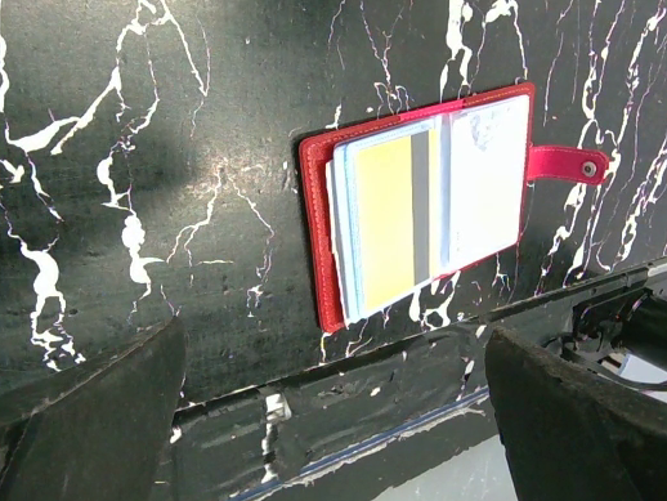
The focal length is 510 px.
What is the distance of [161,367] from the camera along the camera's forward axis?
0.129 meters

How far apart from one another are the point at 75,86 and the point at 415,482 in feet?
1.137

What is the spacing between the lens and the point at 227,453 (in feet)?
0.874

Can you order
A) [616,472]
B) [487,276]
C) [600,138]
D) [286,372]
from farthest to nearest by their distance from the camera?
[600,138]
[487,276]
[286,372]
[616,472]

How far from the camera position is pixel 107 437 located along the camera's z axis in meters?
0.100

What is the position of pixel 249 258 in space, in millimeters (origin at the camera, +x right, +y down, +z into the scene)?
(-38, 4, 231)

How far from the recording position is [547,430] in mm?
101

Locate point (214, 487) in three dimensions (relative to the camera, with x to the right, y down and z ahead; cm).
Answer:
(-6.5, 12.9, 27.0)

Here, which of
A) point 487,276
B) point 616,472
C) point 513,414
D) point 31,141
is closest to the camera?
point 616,472

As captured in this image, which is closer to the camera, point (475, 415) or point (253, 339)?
point (253, 339)

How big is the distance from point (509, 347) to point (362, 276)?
0.135 meters

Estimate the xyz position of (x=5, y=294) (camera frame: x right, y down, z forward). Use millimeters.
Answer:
(-117, 16, 179)

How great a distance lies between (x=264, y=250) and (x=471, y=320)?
179 millimetres

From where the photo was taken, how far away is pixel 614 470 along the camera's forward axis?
0.076 meters

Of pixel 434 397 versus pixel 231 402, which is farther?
pixel 434 397

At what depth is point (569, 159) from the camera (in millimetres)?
309

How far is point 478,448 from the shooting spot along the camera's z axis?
419 millimetres

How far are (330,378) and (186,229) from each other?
13.1 cm

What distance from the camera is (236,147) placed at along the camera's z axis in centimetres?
21.0

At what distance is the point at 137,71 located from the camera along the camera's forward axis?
180 millimetres

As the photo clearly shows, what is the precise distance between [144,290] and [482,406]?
0.289 metres

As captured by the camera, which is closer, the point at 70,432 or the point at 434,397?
the point at 70,432

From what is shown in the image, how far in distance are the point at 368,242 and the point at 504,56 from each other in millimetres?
131
